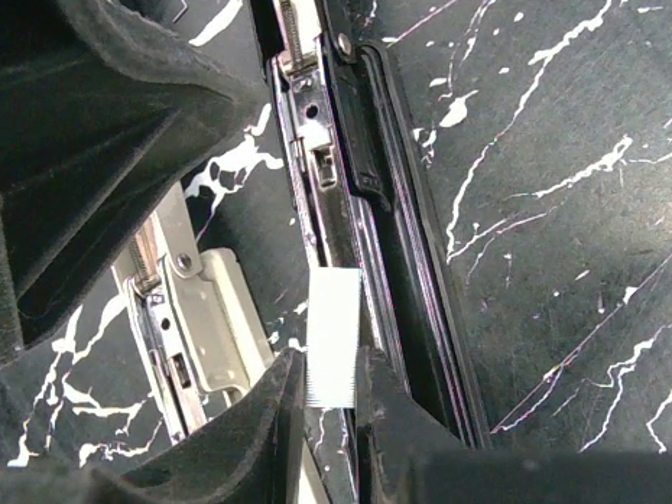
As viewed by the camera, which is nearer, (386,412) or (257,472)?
(257,472)

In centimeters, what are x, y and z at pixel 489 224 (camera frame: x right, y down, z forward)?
(4.3, -0.8, 17.6)

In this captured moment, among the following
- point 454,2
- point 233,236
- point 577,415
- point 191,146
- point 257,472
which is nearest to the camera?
point 257,472

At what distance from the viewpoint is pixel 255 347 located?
0.203 meters

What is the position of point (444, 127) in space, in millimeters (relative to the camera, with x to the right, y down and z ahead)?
(32, -36, 183)

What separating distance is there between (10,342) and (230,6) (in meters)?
0.155

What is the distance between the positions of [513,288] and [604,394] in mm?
37

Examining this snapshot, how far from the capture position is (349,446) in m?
0.192

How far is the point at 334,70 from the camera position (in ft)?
0.554

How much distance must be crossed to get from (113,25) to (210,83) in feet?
0.144

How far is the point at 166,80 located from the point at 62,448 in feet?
0.675

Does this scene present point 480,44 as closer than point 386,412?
No

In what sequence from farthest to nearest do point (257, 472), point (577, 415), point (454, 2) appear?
point (454, 2) > point (577, 415) > point (257, 472)

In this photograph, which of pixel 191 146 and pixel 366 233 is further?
pixel 366 233

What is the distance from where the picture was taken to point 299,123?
0.174 meters

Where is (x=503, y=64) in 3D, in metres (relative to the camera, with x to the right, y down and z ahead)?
(0.047, -0.052, 0.175)

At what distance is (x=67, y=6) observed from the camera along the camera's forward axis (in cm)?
6.4

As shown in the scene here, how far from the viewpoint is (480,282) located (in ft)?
0.577

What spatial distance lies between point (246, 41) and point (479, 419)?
0.145m

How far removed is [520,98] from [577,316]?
62mm

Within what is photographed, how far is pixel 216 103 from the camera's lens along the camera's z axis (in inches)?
5.16

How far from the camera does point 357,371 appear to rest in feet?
0.419

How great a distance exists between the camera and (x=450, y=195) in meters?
0.181
